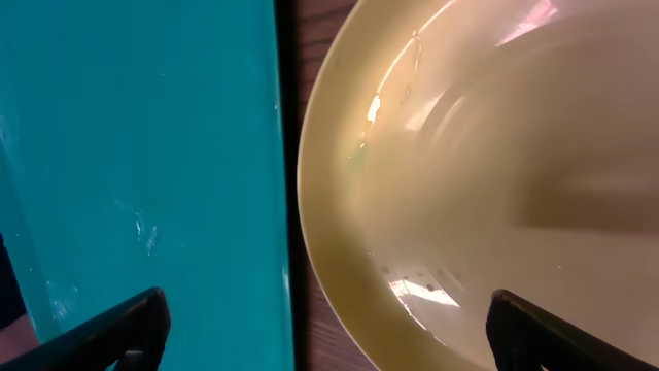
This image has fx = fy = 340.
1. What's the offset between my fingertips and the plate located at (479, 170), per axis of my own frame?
5.5 cm to the right / 2.6 cm up / 3.9 cm forward
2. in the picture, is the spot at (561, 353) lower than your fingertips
yes
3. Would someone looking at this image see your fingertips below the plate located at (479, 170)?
yes
